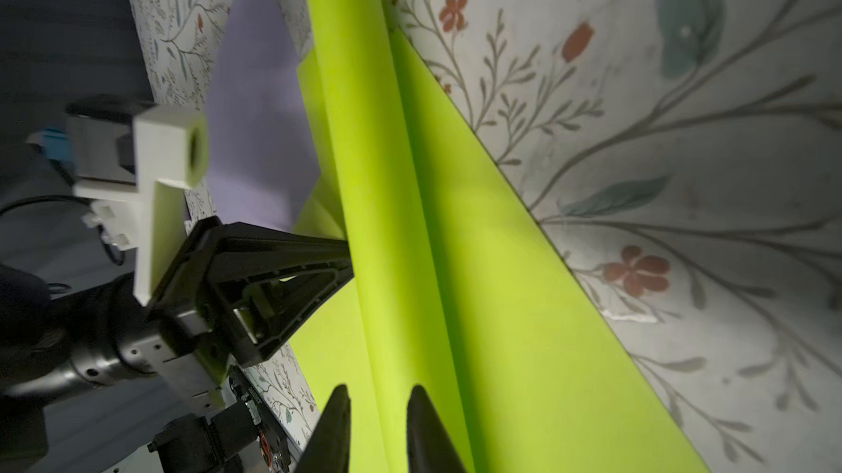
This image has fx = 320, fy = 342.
end effector lateral offset to the yellow-green paper seen at (475,319): 43 millimetres to the right
the yellow-green paper seen at (475,319) distance from lens: 150 millimetres
